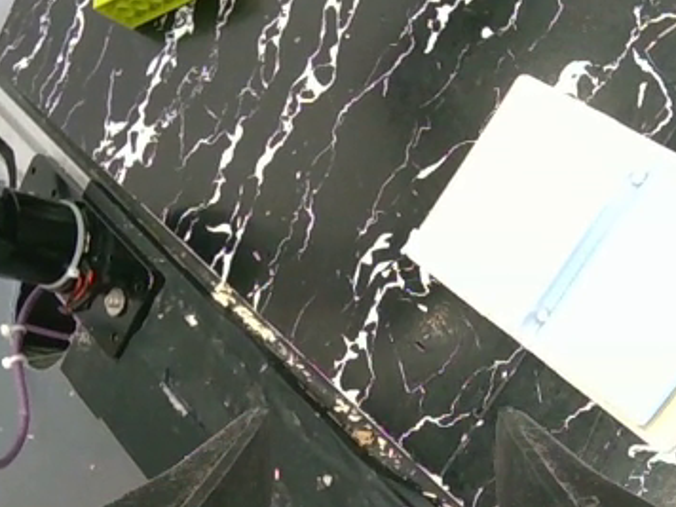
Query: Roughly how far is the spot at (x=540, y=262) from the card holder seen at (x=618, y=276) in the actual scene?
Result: 3.6 centimetres.
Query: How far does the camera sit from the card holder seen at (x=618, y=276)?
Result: 31.0 centimetres.
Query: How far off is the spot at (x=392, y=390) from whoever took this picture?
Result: 37.5 centimetres.
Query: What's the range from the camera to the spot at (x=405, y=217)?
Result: 39.1 centimetres.
